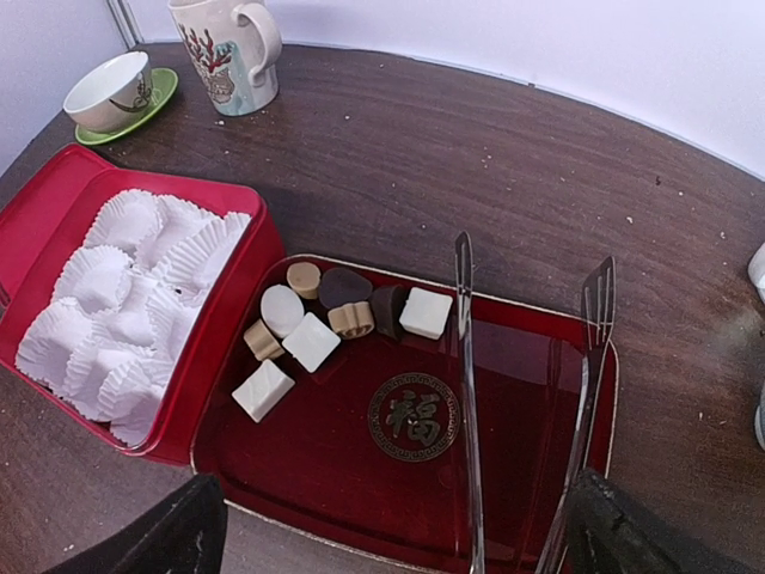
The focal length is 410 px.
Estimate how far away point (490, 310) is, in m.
0.257
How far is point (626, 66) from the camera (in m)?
0.353
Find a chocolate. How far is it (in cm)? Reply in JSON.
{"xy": [341, 287], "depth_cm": 25.9}
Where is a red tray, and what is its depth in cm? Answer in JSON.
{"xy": [308, 469], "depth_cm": 22.1}
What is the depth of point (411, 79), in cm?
40.8
